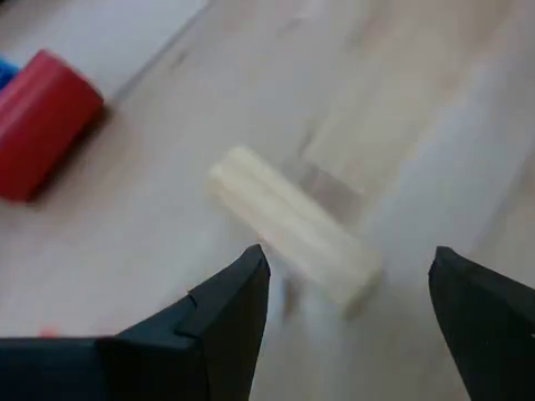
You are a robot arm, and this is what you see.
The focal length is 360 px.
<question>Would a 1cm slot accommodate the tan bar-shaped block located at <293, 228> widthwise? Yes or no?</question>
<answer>no</answer>
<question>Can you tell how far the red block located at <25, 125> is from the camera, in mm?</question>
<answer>136mm</answer>
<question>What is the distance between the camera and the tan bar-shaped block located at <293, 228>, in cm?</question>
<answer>14.1cm</answer>
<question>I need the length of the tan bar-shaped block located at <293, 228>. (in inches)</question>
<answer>3.2in</answer>
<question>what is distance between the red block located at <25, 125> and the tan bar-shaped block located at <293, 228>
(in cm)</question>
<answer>11.0cm</answer>
